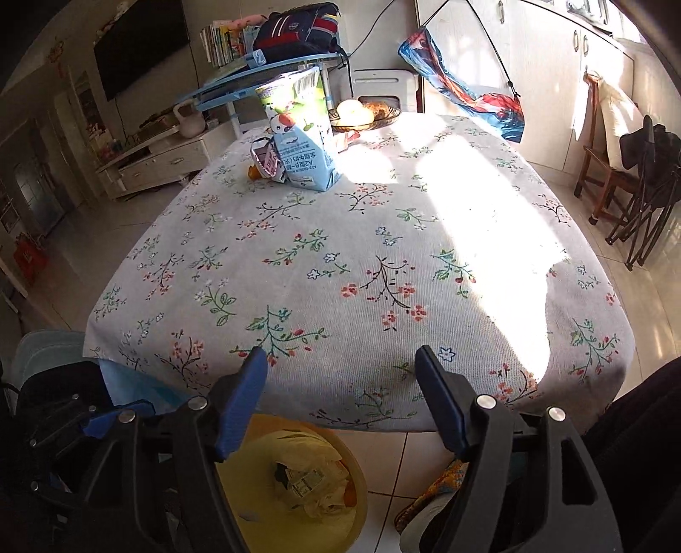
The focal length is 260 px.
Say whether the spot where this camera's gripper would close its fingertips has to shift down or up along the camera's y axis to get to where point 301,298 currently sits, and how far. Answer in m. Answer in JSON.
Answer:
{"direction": "up", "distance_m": 0.028}

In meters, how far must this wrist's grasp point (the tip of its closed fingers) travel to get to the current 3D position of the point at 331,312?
0.032

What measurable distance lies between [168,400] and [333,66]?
131.2 centimetres

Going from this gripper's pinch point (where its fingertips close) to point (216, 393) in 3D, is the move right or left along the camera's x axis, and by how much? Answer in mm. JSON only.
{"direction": "left", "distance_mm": 45}

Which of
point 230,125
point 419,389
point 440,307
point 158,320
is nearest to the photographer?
point 419,389

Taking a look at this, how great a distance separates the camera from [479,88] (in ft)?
2.497

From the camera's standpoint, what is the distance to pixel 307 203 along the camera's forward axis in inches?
9.41

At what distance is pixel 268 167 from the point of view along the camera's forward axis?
0.772 ft

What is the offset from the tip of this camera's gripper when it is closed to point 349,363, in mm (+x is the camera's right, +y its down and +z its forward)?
(3, 3, 0)

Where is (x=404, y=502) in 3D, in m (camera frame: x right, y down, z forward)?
(0.119, 0.407, 0.355)

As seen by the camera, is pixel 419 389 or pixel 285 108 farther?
pixel 285 108

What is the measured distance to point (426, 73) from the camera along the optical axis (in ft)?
2.520

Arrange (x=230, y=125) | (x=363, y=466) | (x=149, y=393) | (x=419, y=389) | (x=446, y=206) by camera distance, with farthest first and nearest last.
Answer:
(x=230, y=125) → (x=363, y=466) → (x=149, y=393) → (x=446, y=206) → (x=419, y=389)

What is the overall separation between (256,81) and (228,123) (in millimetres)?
510

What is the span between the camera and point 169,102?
4.136ft

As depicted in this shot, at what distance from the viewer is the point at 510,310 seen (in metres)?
0.132

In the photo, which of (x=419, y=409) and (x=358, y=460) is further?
(x=358, y=460)

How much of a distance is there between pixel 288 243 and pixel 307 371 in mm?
110

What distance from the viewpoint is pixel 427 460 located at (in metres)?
0.405

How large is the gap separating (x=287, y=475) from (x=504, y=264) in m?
0.492

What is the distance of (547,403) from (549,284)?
0.260 feet

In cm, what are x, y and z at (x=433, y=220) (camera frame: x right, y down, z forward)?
(7.5, -5.2, 19.7)

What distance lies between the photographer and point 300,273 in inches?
7.00

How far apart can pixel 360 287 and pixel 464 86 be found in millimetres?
1159

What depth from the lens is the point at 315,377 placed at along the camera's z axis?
0.128m

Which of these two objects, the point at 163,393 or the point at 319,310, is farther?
the point at 163,393

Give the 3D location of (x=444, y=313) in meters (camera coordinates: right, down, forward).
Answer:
(0.059, 0.016, 0.140)
